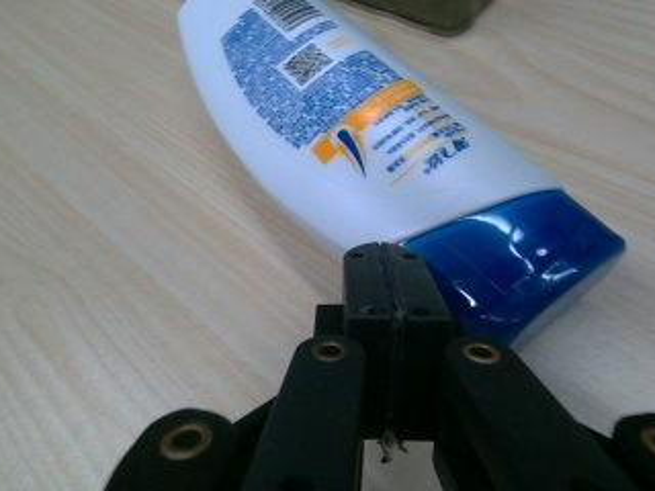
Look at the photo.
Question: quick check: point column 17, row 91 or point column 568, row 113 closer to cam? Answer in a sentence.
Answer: Checking point column 17, row 91 against point column 568, row 113, the one with less depth is point column 568, row 113.

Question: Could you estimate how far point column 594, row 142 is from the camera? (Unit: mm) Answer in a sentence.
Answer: As far as I can tell, point column 594, row 142 is 146 mm from the camera.

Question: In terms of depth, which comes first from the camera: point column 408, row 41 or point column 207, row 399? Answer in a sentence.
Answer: Between point column 408, row 41 and point column 207, row 399, the lens is nearest to point column 207, row 399.

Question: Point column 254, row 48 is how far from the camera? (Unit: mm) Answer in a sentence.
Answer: The camera sees point column 254, row 48 at a depth of 145 mm.

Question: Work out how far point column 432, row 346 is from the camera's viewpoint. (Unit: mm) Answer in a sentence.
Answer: The distance from the camera to point column 432, row 346 is 75 mm.

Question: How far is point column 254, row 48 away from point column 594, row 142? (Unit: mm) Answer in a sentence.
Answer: The distance of point column 254, row 48 from point column 594, row 142 is about 116 mm.

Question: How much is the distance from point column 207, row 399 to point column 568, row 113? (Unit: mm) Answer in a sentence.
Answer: The 3D distance between point column 207, row 399 and point column 568, row 113 comes to 151 mm.

